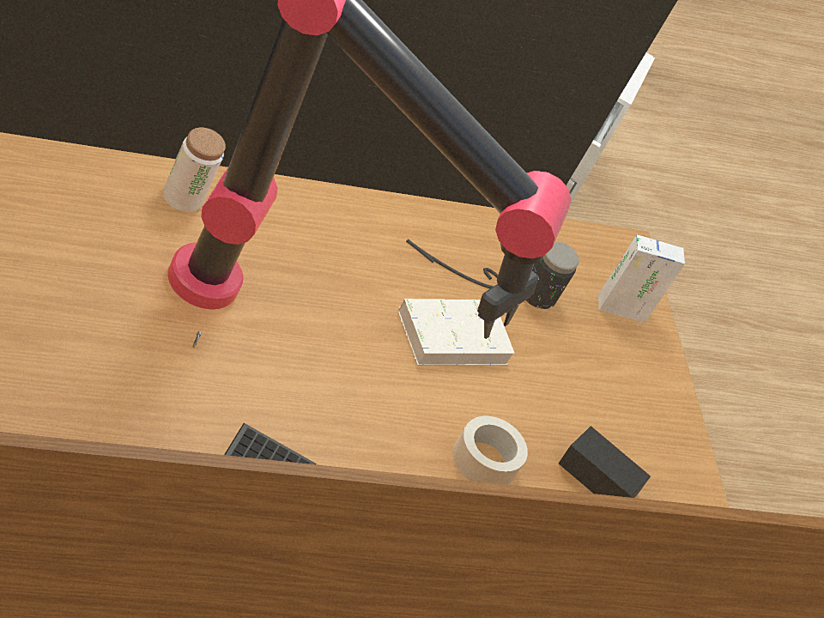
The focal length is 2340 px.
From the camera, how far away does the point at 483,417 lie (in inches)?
149.32

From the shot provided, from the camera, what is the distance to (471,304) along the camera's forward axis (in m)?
3.980

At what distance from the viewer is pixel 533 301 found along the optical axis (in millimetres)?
4068

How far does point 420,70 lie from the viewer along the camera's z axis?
11.226ft

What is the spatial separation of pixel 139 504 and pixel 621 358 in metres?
1.353

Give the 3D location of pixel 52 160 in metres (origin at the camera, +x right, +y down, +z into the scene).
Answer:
(-0.594, -0.245, 3.880)

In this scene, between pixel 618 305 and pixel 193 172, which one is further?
pixel 618 305

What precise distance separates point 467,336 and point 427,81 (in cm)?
63.2

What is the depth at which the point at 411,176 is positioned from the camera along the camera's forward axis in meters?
4.619

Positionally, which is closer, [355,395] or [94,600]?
[94,600]

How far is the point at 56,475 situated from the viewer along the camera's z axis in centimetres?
286.2

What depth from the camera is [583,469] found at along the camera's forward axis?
12.562 feet

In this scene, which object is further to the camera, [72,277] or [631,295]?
[631,295]

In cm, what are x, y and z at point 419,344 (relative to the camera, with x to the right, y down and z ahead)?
(1.2, 5.9, 388.3)

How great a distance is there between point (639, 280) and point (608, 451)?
1.243 feet

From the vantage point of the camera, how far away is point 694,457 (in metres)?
3.984

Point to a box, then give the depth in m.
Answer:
(641, 278), 4.078 m

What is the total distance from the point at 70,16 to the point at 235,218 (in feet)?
2.354
